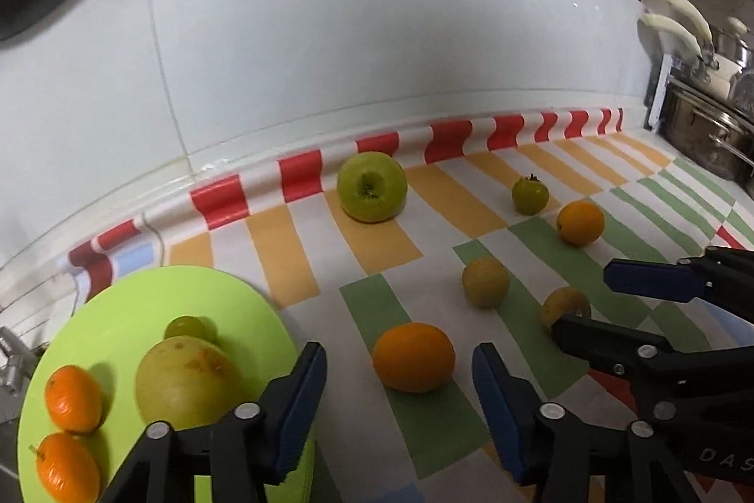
Before the grasp: does the large orange at pixel (x=413, y=356) fit within a 5 cm grip aperture? (Y/N) -> Y.
Need depth of the large orange at pixel (x=413, y=356) from the camera. Tell me briefly. -> Its depth is about 12.8 cm.
